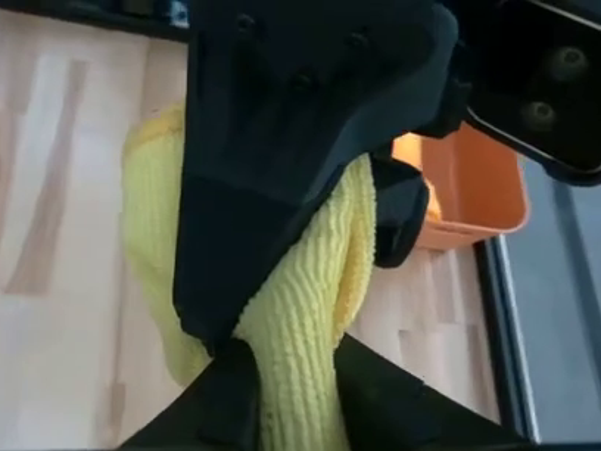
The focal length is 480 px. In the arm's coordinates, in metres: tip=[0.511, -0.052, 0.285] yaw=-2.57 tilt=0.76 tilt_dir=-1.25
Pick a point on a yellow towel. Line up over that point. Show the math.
Yellow towel: pixel (302, 310)
Where the gripper would land: (301, 346)
Gap right in the picture ≈ -0.007 m
Gap up in the picture ≈ 0.002 m
Picture right, in the arm's axes = (cos(yaw), sin(yaw)) = (cos(-2.57), sin(-2.57)) = (-0.841, -0.541)
Picture up, in the arm's axes = (-sin(yaw), cos(yaw)) = (0.541, -0.841)
Move = gap right × picture right + gap up × picture up = -0.007 × (-0.841, -0.541) + 0.002 × (0.541, -0.841) = (0.007, 0.002) m
New position = tip + move = (0.511, -0.052) + (0.007, 0.002) = (0.518, -0.050) m
Distance to move = √(0.007² + 0.002²) = 0.007 m
Lined up to begin with (within 0.02 m)? 0.007 < 0.02, so yes
